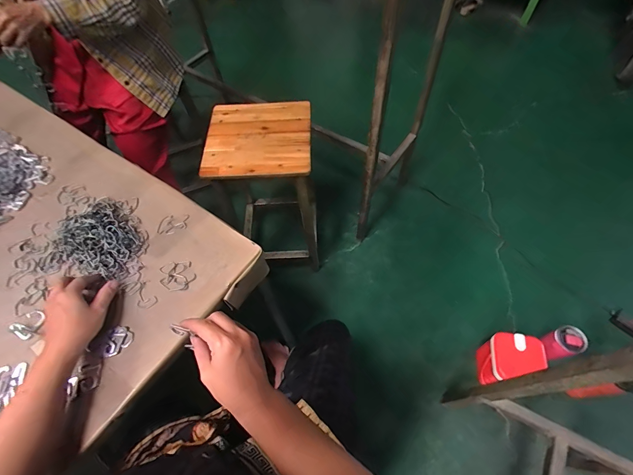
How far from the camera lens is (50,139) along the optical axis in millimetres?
744

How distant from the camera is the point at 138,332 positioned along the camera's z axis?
50.0 centimetres

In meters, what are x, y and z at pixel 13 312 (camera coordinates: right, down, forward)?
(-0.490, 0.121, 0.530)

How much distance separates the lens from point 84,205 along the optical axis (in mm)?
619

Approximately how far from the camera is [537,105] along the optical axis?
74.11 inches

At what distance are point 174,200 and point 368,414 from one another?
0.973m

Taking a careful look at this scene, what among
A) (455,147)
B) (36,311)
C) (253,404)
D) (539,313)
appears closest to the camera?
(253,404)

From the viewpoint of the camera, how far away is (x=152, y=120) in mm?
1027

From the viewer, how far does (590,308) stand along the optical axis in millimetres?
1332

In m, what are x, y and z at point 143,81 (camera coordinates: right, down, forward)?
(-0.534, -0.480, 1.010)

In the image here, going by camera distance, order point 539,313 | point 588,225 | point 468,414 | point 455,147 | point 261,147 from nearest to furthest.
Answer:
point 261,147 → point 468,414 → point 539,313 → point 588,225 → point 455,147

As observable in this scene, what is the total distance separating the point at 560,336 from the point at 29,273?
1.436 meters

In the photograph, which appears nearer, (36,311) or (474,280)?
(36,311)

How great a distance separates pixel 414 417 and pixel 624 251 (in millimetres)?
1243

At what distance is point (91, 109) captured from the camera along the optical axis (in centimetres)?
100.7

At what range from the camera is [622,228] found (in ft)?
4.936

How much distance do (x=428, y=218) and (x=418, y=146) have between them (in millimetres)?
455

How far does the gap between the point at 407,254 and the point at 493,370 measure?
55.2 cm

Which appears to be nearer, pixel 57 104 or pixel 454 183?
pixel 57 104

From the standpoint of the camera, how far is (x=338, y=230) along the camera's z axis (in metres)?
1.577

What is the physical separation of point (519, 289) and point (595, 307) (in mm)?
294

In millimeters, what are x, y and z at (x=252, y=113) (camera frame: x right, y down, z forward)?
(-200, -391, 1028)

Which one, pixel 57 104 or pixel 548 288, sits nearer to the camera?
pixel 57 104
